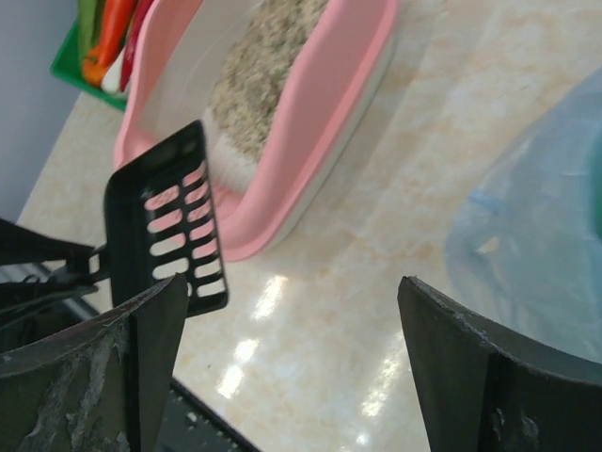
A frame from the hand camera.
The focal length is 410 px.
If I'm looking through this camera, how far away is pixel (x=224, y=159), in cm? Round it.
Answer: The depth is 56 cm.
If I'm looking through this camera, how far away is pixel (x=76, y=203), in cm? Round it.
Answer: The depth is 68 cm.
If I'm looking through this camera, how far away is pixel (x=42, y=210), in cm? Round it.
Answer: The depth is 71 cm.
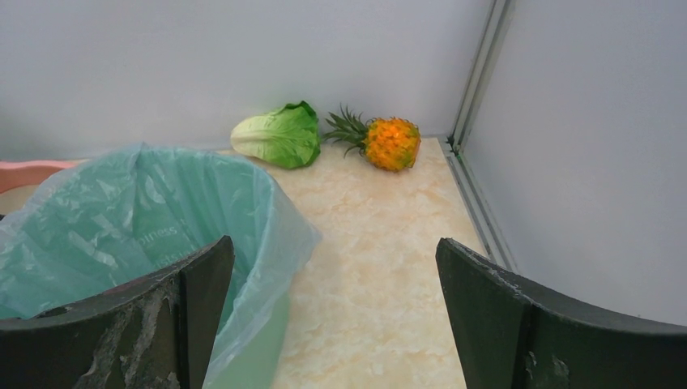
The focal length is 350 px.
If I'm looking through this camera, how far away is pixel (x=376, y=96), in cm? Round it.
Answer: The depth is 71 cm.
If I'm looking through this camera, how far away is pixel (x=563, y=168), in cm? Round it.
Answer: The depth is 51 cm.
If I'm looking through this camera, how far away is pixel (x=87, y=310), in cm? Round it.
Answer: The depth is 7 cm.
